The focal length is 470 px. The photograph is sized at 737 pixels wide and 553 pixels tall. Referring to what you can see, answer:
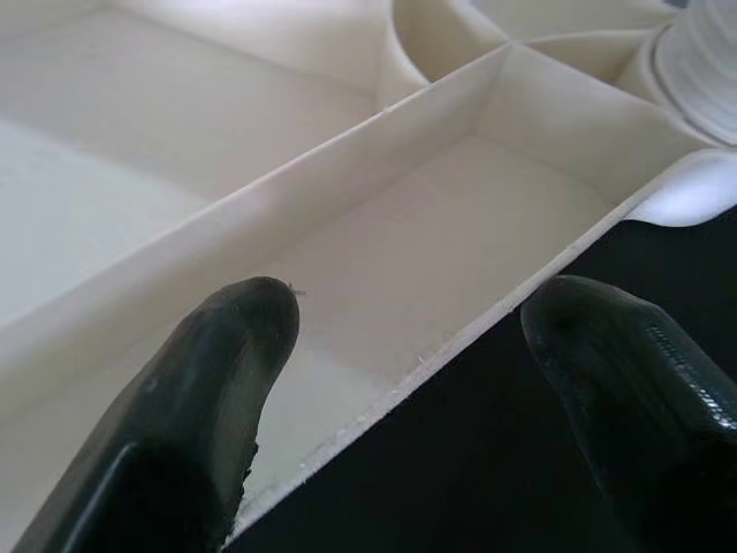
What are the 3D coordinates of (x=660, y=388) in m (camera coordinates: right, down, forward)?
(0.039, 0.015, 0.063)

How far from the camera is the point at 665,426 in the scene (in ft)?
0.202

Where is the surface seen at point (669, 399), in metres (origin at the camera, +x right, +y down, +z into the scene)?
(0.039, 0.016, 0.062)

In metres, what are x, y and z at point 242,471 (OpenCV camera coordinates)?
(-0.022, 0.032, 0.077)

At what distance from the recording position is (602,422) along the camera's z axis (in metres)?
0.075

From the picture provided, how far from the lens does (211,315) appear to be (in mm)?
73

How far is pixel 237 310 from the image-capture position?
75 mm

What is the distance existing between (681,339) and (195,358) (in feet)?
0.230

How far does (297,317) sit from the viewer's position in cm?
10.1

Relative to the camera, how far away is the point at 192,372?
0.067 metres

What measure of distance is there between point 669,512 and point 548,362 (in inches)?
1.39

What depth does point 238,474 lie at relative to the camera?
7.4cm

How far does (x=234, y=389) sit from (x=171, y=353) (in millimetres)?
14

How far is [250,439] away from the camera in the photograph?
0.258 ft

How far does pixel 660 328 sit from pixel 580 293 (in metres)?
0.017

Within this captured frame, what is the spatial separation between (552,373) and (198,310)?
0.224 ft

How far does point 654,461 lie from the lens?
0.063 m
